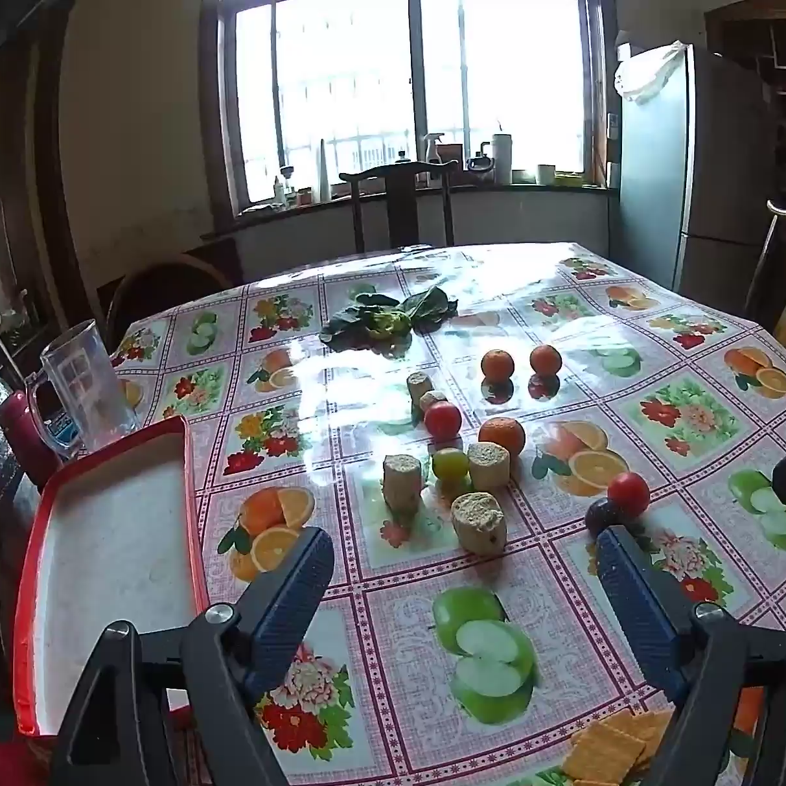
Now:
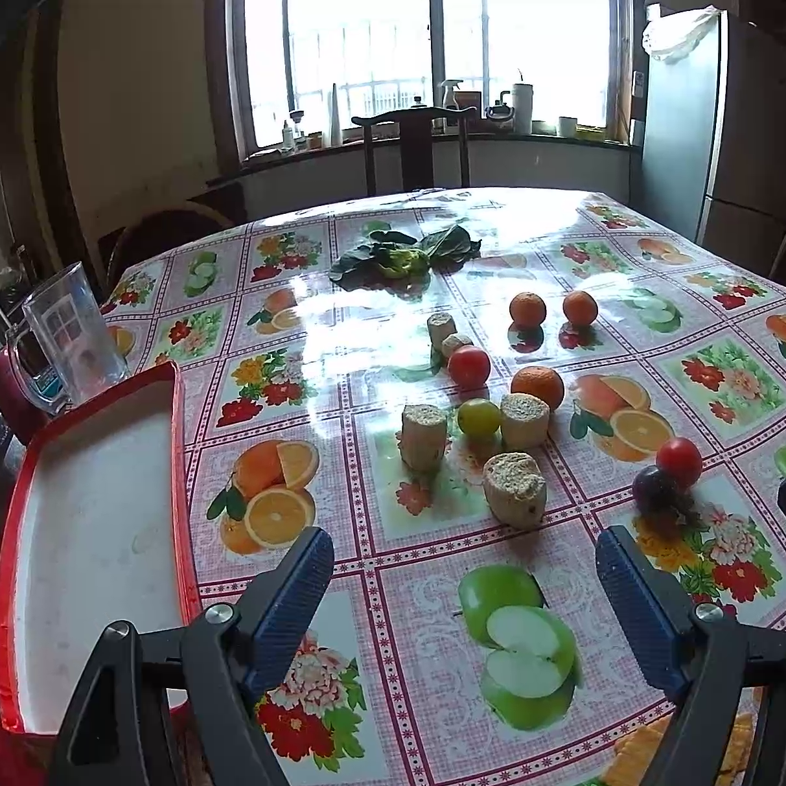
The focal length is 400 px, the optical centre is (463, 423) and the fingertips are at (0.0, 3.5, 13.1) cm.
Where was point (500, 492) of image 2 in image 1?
[465, 525]
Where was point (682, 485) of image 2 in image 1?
[631, 514]
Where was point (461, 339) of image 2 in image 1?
[435, 396]
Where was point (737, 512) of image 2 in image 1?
[688, 535]
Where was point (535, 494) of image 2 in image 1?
[495, 526]
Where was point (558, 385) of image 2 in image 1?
[520, 433]
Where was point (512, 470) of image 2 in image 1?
[475, 506]
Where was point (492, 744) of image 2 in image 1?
[461, 736]
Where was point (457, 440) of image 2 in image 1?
[433, 484]
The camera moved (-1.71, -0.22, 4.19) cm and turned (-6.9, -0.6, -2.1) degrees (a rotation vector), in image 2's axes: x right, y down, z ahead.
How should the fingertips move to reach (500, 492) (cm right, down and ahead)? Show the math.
In image 1: (465, 525)
Lens distortion: small
With the camera's turn undone = (465, 525) rotated by (6.9, 0.6, 2.1) degrees = (466, 475)
Disparity in x = 466 - 500 = -34 px
Pixels from centre = 466 - 463 = 3 px
Depth = (focal length · move right - pixels from centre · move ahead) / disparity = (400 · (-1.71) - 3 · 4.19) / (-34) = (-684 - 12.57) / (-34) = -696.57 / (-34) = 20.5 cm
Right of the camera = (x - centre x) · depth / focal length = (500 - 463) · 20.5 / 400 = 1.9 cm
Down from the camera = (y - centre y) · depth / focal length = (492 - 423) · 20.5 / 400 = 3.5 cm
Offset = (right, down, depth) - fingertips = (1.9, 3.5, 20.5) - (0.0, 3.5, 13.1) = (1.9, 0.0, 7.4) cm
Between the fingers? no
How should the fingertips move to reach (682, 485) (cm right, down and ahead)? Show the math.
In image 1: (631, 514)
Lens distortion: too large to triangulate
Estimated depth ≈ 21.5 cm
Right of the camera ≈ 13.3 cm
Down from the camera ≈ 3.7 cm
Offset = (right, down, depth) - fingertips = (13.3, 3.7, 21.5) - (0.0, 3.5, 13.1) = (13.3, 0.2, 8.4) cm
Between the fingers? no
